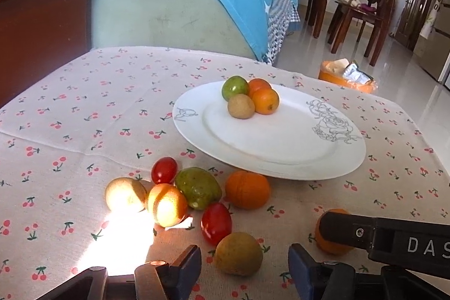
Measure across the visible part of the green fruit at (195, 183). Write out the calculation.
True size ≈ 3.2 cm
Endpoints: (185, 168), (210, 204)
Size in pixels = sqrt((210 - 185)^2 + (204 - 168)^2) = 44 px
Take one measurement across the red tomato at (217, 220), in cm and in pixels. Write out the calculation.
True size ≈ 2.3 cm
Endpoints: (203, 235), (228, 211)
Size in pixels = sqrt((228 - 203)^2 + (235 - 211)^2) = 35 px
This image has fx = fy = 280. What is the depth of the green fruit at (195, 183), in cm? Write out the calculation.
Depth = focal length * true size / size in pixels = 280 * 3.2 / 44 = 20.4 cm
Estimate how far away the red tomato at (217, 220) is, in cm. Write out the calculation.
Depth = focal length * true size / size in pixels = 280 * 2.3 / 35 = 18.4 cm
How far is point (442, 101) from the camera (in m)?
1.98
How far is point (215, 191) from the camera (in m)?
0.20
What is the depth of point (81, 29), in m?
0.38
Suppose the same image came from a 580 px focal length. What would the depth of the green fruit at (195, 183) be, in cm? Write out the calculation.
Depth = focal length * true size / size in pixels = 580 * 3.2 / 44 = 42.2 cm
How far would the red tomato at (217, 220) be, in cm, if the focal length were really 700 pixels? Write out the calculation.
Depth = focal length * true size / size in pixels = 700 * 2.3 / 35 = 46.0 cm
